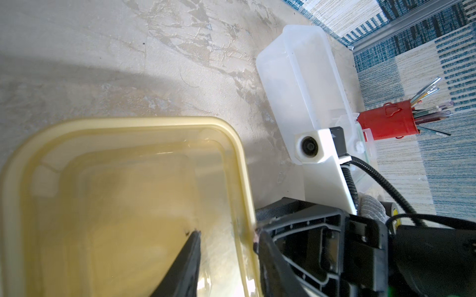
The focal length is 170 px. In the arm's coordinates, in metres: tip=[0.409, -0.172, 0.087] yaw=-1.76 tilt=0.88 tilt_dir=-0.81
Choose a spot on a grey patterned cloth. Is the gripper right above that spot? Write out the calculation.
Grey patterned cloth: at (369, 212)
Going straight down, the gripper lands at: (185, 216)
Gap right in the image ≈ 0.121 m
Gap up in the image ≈ 0.005 m
Image right, in the arm's axes = (cos(yaw), sin(yaw)) = (cos(-1.76), sin(-1.76)) = (-0.188, -0.982)
Image up, in the arm's axes = (-sin(yaw), cos(yaw)) = (0.982, -0.188)
Move = gap right * image right + gap up * image up = 0.121 * (-0.188, -0.982) + 0.005 * (0.982, -0.188) = (-0.018, -0.120) m
Goal = tip + move = (0.409, -0.172) + (-0.018, -0.120) = (0.391, -0.292) m
Length of the move = sqrt((-0.018)^2 + (-0.120)^2) = 0.121 m
Lined up (within 0.02 m)? 0.121 >= 0.02, so no
